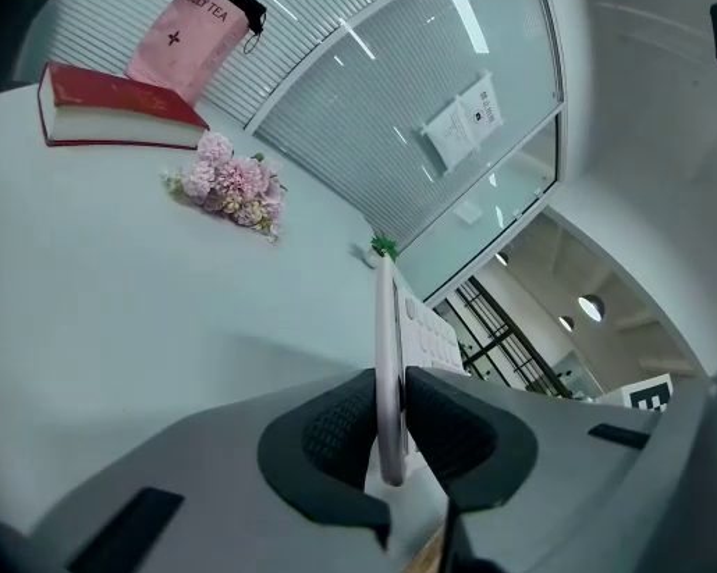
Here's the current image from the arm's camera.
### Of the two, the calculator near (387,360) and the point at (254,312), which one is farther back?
the point at (254,312)

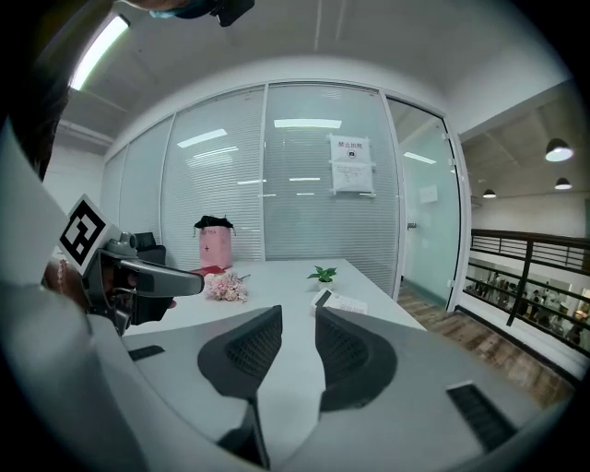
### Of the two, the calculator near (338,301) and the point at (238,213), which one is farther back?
the point at (238,213)

